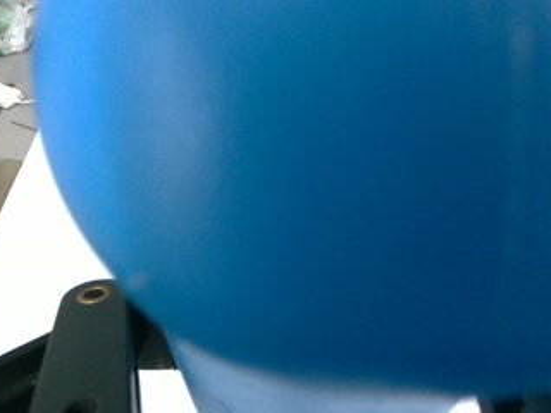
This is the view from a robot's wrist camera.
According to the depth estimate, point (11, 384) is 2.5 in from the camera.
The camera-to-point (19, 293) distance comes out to 7.2 in.
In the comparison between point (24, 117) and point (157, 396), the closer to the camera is point (157, 396).
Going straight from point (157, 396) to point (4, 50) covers 74.8 in.
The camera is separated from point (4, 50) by 59.6 in.
